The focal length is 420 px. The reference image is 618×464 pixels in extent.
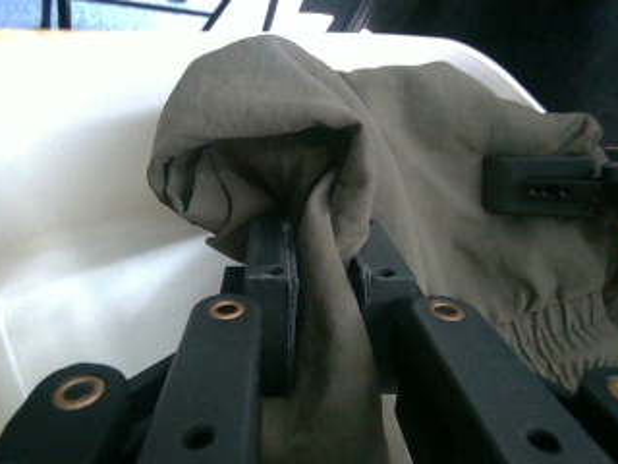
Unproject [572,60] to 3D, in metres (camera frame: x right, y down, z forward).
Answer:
(0.617, -0.403, 1.038)

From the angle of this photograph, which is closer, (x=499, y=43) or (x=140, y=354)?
(x=140, y=354)

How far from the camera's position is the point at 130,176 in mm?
167

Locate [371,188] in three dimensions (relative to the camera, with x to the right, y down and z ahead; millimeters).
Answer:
(14, -10, 97)

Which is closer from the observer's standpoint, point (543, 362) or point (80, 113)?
point (80, 113)

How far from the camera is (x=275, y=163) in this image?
103 mm

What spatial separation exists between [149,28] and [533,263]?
1322 millimetres

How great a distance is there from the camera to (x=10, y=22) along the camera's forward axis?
99.5 centimetres

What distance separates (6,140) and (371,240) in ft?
0.365

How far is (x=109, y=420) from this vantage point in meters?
0.051

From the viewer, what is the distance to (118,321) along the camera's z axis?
6.62 inches

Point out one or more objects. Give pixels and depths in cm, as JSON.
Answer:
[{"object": "garment", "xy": [269, 153], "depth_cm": 10.2}]

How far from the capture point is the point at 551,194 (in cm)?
18.6

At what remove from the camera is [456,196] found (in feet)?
0.652

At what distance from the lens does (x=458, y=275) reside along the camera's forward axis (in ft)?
0.639

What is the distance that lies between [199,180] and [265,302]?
0.045 metres

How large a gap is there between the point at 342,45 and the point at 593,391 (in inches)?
6.58

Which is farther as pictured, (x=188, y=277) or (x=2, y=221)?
(x=188, y=277)
